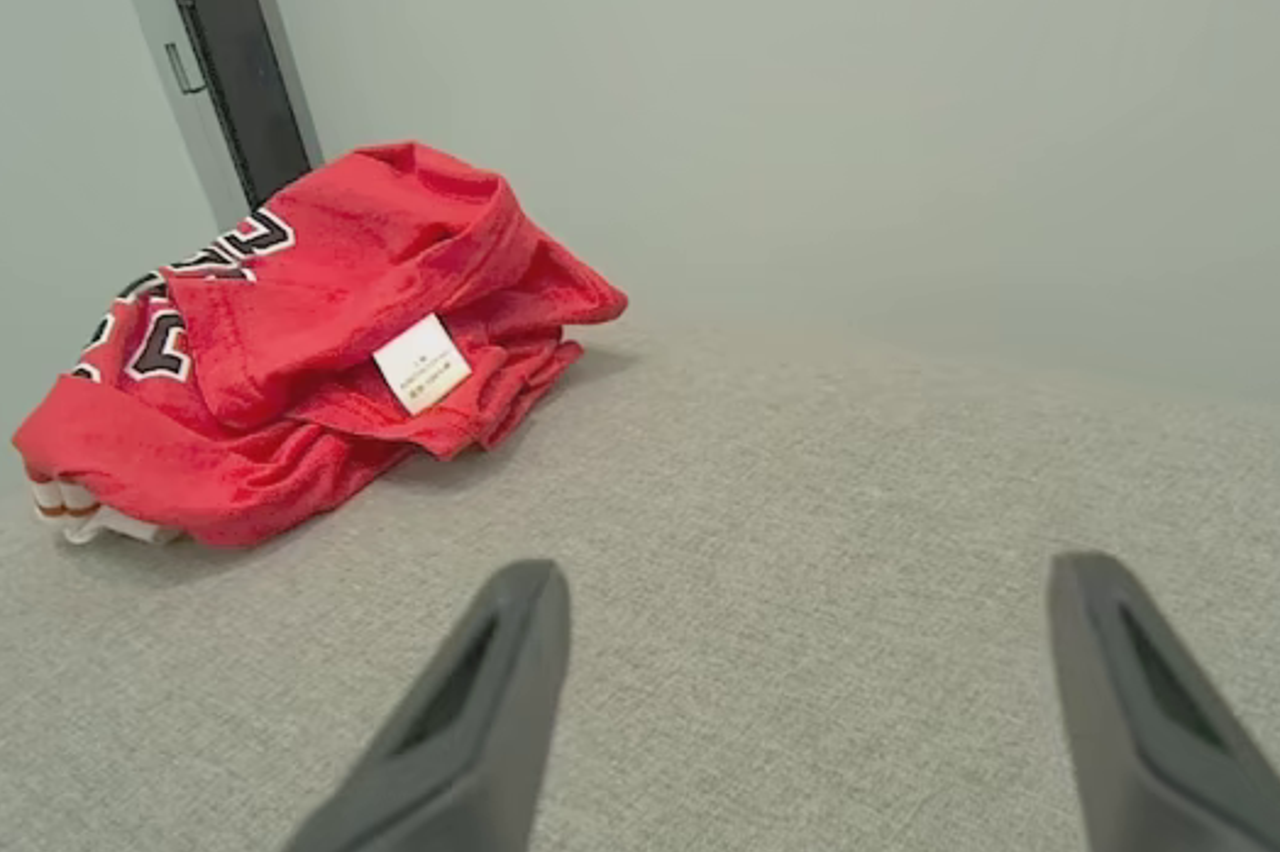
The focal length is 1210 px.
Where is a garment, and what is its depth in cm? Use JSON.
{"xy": [301, 342], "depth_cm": 43.2}
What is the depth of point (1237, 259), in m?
0.67
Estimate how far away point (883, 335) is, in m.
0.84
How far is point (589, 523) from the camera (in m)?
0.37
